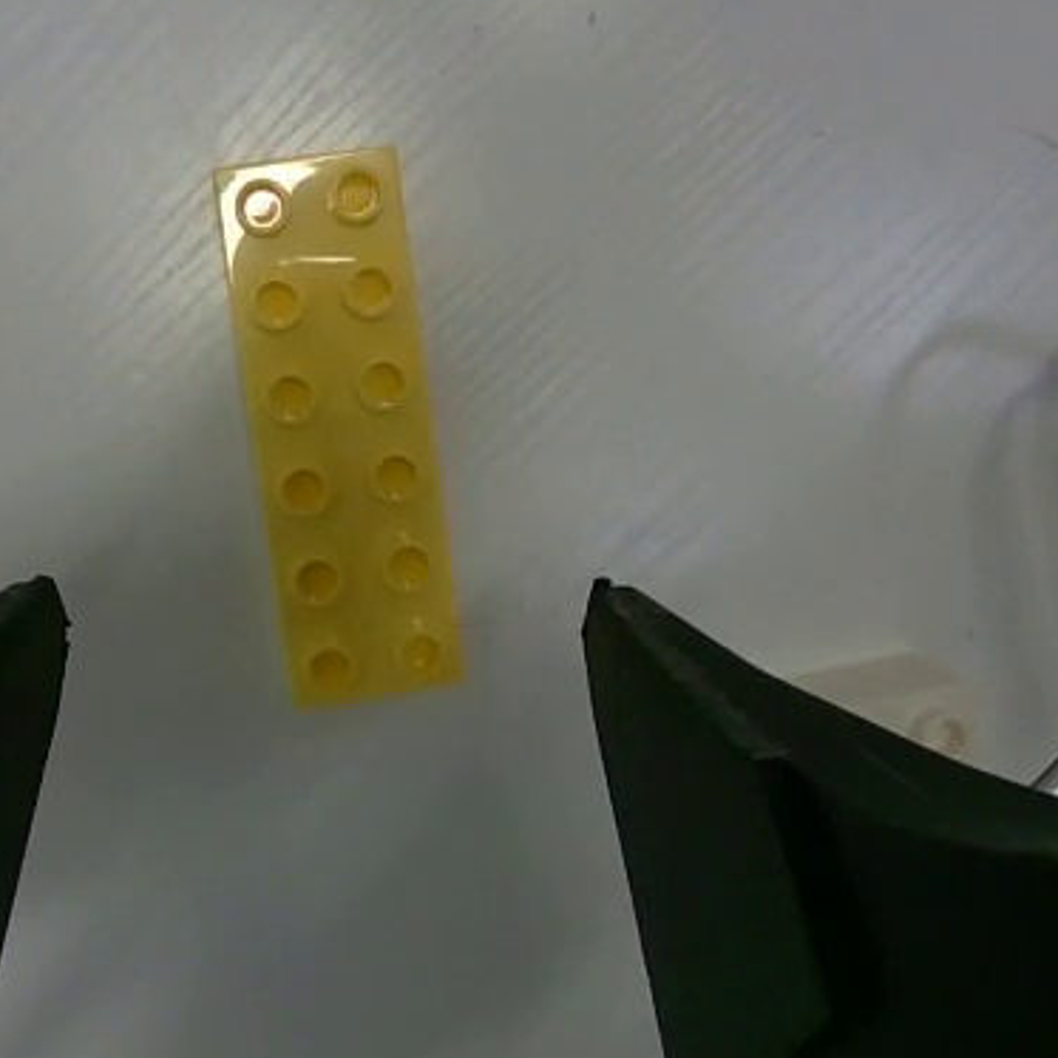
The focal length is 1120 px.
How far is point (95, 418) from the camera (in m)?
0.198
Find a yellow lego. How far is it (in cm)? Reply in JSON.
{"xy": [313, 225], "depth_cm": 19.7}
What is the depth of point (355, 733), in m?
0.209
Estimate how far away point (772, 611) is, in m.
0.213
